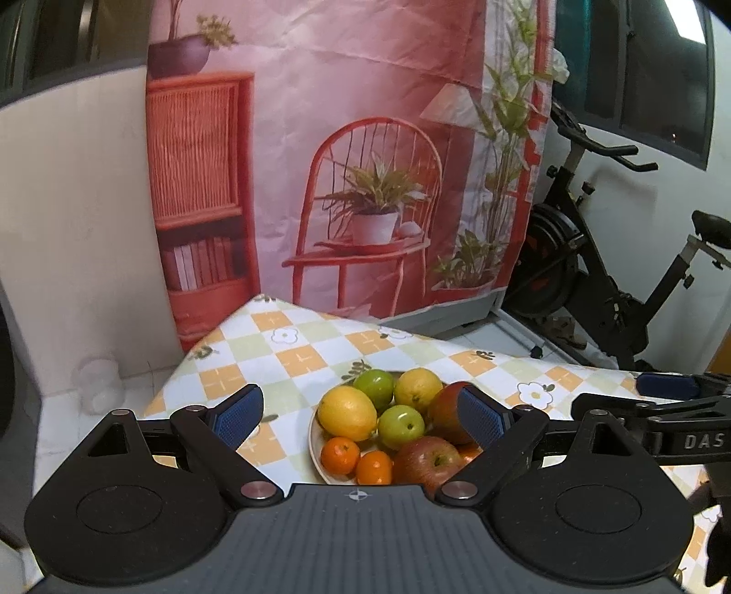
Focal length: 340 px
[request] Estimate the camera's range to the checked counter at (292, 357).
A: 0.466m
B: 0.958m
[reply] A
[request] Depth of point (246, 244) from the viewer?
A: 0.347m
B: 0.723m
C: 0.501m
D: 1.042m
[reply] B
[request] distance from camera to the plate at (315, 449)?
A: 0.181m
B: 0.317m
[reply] B
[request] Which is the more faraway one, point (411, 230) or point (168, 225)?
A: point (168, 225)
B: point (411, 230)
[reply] B
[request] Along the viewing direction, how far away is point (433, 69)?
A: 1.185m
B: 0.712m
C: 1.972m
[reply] B
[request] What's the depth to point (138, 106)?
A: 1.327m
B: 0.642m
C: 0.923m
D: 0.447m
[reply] B
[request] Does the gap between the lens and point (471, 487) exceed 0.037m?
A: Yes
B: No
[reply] A
